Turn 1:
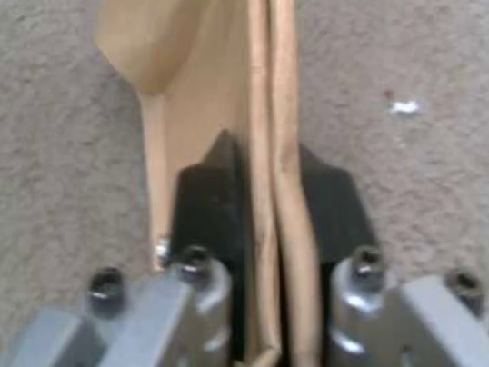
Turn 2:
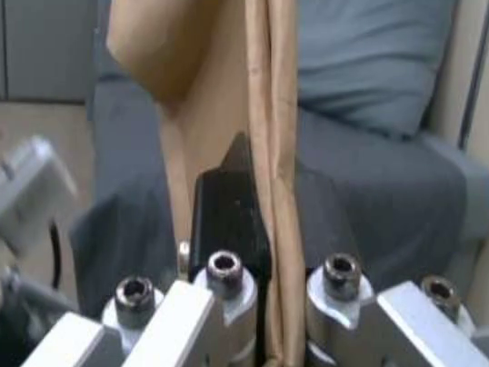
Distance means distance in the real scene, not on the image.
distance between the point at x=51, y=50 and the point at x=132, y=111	1198 millimetres
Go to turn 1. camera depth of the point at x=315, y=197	108 millimetres
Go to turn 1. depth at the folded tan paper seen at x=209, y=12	150 millimetres
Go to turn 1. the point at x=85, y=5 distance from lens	196 millimetres
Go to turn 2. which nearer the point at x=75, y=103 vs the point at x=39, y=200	The point at x=39, y=200
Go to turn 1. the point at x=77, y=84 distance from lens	179 millimetres
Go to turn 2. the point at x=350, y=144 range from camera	913 millimetres
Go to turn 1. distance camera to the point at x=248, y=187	111 millimetres
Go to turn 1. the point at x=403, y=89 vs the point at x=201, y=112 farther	The point at x=403, y=89
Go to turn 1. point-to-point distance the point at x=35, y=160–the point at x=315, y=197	113 millimetres
